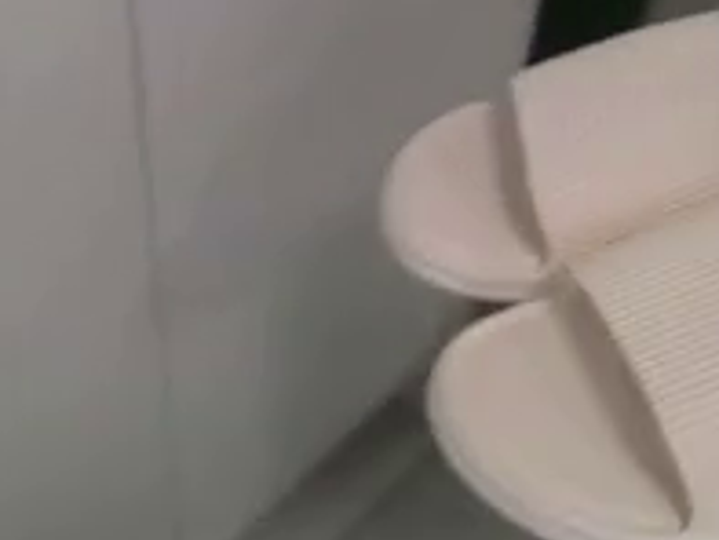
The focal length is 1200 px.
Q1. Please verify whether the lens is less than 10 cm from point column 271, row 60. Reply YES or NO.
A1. NO

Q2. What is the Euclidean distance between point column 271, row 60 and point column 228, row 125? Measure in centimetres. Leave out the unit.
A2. 2.3

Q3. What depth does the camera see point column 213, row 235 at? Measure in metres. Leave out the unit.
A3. 0.353

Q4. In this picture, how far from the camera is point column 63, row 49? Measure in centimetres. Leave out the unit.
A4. 26.0

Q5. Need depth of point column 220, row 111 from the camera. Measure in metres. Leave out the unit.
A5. 0.324

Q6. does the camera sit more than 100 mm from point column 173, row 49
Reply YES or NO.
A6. YES

